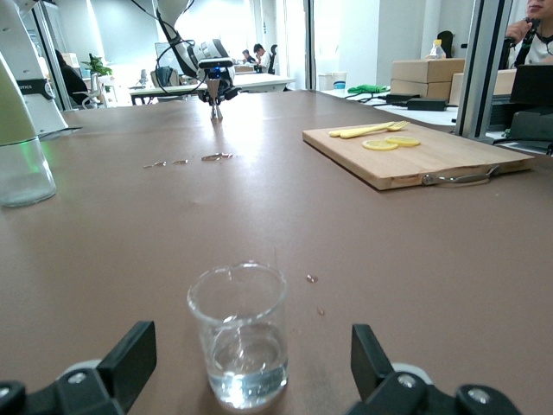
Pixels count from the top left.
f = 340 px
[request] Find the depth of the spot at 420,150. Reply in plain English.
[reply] Around 0.521 m.
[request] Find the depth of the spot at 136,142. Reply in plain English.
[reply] Around 0.787 m.
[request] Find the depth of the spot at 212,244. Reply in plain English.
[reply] Around 0.325 m.
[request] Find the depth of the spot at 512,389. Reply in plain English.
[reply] Around 0.171 m.
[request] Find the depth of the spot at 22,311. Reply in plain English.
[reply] Around 0.249 m.
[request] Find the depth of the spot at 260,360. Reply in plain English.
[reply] Around 0.172 m.
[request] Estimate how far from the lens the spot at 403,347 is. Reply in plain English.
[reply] That's 0.199 m.
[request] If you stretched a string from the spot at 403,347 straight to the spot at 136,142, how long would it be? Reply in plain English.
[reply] About 0.758 m, straight-line.
